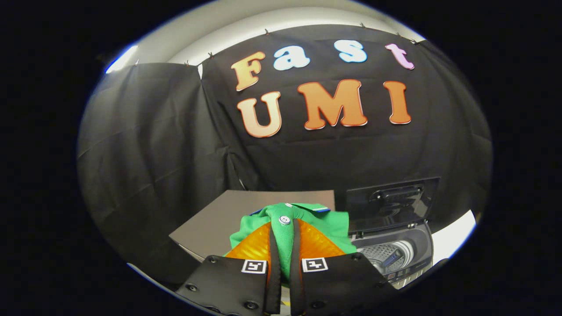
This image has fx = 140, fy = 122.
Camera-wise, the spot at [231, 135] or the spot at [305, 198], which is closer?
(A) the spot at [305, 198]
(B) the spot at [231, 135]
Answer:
A
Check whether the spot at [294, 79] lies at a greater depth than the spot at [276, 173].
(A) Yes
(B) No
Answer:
B
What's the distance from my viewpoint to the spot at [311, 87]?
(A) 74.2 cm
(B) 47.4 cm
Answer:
A
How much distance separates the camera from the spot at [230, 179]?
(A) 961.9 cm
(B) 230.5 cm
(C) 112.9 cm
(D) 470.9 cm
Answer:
C
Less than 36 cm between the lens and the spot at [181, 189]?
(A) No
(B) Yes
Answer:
A
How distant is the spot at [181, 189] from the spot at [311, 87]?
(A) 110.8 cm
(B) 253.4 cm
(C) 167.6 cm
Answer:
A
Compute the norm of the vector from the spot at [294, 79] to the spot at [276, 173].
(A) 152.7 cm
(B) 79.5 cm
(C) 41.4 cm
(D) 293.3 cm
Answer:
B
